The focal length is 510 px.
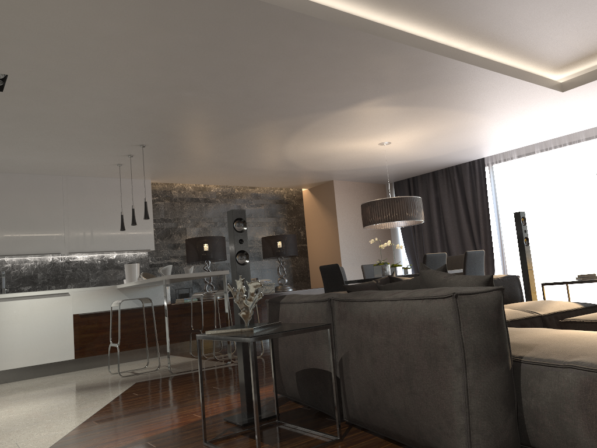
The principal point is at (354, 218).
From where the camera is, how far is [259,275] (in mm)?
8759

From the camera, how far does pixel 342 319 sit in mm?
2693

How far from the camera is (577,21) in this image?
13.9 ft

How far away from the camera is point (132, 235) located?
23.6 feet

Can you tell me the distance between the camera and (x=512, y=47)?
15.2 feet

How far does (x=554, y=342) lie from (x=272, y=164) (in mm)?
5644

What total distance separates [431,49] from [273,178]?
463cm

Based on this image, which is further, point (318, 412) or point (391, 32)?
point (391, 32)

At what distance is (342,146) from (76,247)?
12.3ft

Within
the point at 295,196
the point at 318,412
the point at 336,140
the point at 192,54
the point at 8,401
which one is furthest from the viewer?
the point at 295,196

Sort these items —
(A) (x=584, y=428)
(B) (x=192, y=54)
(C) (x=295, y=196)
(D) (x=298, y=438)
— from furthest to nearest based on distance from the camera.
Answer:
(C) (x=295, y=196) → (B) (x=192, y=54) → (D) (x=298, y=438) → (A) (x=584, y=428)

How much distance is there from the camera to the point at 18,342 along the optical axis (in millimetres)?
5887

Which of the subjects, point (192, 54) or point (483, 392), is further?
point (192, 54)

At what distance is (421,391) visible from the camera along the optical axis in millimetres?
2071

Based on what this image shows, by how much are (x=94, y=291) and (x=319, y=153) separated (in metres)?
3.37

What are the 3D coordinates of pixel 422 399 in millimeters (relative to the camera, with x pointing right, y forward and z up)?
(271, 2066, -728)

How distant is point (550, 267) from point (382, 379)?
6.32m

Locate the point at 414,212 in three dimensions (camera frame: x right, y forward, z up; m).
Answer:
(0.74, 6.36, 0.08)

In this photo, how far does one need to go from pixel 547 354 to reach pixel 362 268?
17.8 feet

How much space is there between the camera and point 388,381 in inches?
88.8

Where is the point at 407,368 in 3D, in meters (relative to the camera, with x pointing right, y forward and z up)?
(0.22, 2.14, -0.62)

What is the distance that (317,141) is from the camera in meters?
6.35

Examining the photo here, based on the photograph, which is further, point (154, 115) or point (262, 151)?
point (262, 151)
